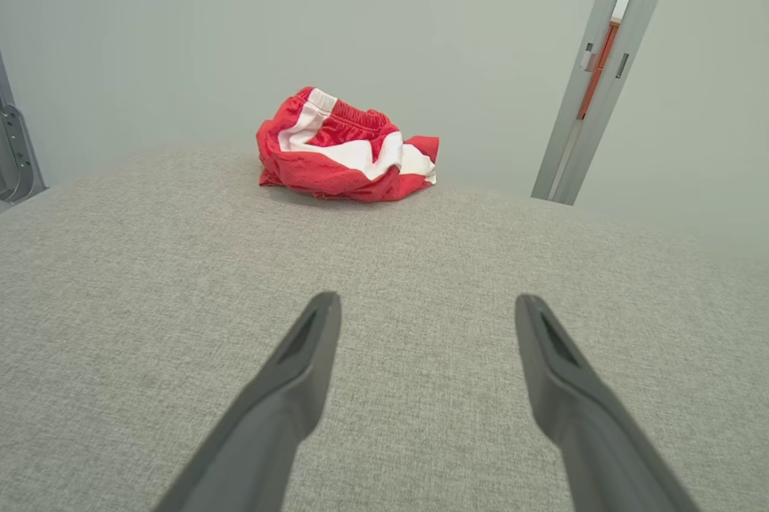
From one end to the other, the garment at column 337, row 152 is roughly 6.6 inches.
